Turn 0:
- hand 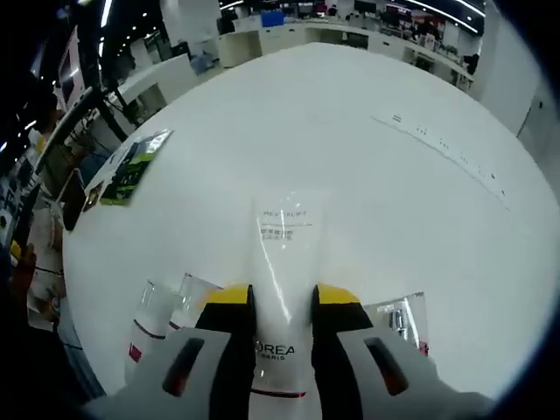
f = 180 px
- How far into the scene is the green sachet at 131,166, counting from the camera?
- 0.236 meters
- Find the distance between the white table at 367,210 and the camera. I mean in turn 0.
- 0.156 meters
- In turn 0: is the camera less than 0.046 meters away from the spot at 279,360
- no
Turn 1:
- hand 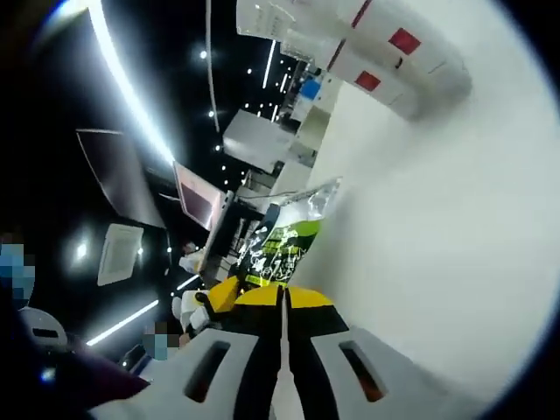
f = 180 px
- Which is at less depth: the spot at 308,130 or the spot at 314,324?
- the spot at 314,324
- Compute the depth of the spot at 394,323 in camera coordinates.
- 0.072 meters
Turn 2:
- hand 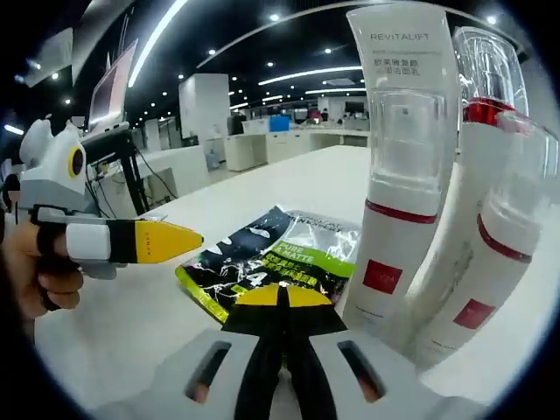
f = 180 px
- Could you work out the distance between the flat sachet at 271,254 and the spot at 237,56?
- 4.614 meters
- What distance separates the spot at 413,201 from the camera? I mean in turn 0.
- 0.155 meters
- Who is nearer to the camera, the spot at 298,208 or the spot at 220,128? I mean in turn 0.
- the spot at 298,208
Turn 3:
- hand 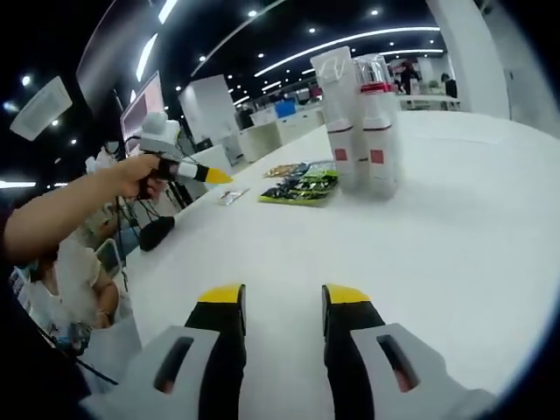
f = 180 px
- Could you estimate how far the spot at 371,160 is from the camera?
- 0.180 meters
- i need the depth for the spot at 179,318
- 0.135 meters
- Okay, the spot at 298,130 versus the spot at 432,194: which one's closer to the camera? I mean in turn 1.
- the spot at 432,194
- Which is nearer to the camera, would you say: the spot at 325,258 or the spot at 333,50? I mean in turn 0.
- the spot at 325,258
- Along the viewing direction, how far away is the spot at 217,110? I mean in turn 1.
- 3.763 meters
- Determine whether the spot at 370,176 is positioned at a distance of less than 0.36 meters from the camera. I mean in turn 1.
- yes
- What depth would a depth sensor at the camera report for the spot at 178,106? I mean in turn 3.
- 3.979 meters
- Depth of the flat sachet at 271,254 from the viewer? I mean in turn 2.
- 0.159 meters
